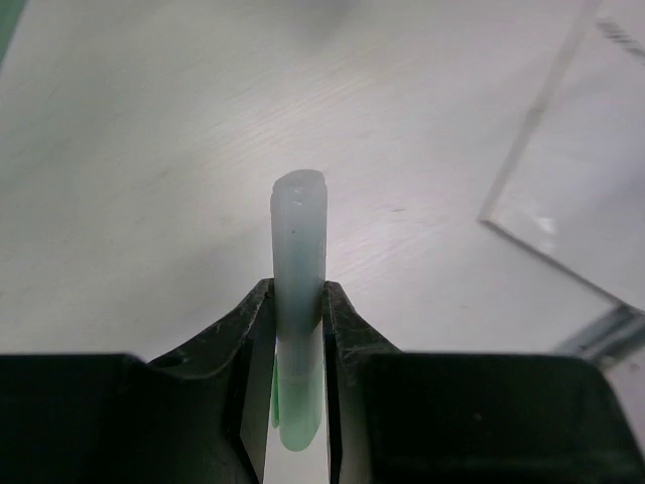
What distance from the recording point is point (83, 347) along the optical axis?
23.9cm

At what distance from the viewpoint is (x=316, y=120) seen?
0.257 m

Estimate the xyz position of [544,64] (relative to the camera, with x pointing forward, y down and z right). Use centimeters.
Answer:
(28.6, -13.3, 16.8)

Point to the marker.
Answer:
(298, 242)

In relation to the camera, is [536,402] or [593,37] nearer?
[536,402]

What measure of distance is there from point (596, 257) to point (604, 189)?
0.053 metres

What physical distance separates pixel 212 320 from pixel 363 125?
6.36 inches

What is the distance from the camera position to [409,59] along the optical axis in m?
0.267

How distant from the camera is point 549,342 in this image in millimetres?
306

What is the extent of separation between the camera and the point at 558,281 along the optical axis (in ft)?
0.986

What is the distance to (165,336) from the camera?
0.248 meters

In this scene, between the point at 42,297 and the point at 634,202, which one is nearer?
the point at 42,297

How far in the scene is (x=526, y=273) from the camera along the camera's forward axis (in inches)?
11.64

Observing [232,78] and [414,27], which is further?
[414,27]

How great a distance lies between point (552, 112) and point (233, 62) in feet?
0.757

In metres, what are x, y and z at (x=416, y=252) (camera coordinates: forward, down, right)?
(0.278, 0.005, 0.072)

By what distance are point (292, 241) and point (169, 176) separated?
0.145 metres

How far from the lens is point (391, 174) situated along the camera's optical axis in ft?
0.887
